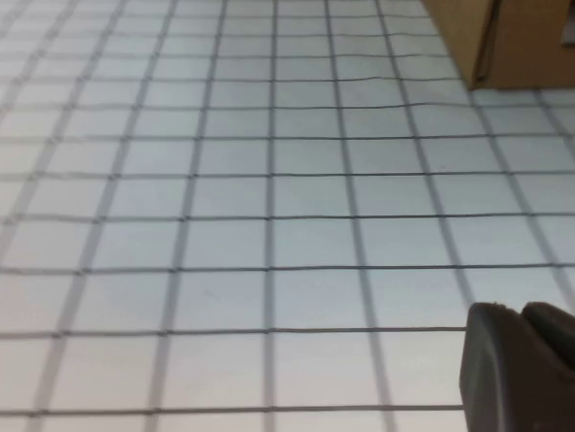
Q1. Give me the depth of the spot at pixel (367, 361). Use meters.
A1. It's about 0.26m away.

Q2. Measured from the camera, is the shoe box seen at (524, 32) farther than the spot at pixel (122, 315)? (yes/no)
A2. Yes

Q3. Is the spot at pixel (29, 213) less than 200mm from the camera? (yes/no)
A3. No

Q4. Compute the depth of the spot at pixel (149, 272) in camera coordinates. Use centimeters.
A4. It's about 30cm away.

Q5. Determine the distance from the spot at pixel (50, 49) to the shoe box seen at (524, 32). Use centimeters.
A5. That's roughly 37cm.

